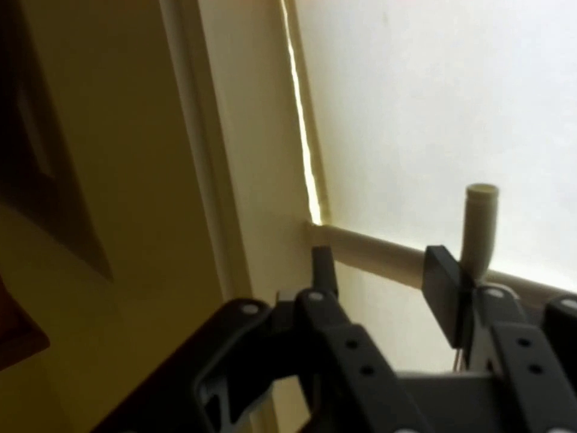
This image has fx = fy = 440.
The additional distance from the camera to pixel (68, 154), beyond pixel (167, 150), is 16.4 cm.
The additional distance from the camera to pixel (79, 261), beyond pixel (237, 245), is 28.7 cm.
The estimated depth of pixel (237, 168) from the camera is 19.5 cm.
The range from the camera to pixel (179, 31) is 17.9 cm.
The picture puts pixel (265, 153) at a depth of 20.2 cm.
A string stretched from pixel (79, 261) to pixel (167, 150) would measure 33.4 cm.
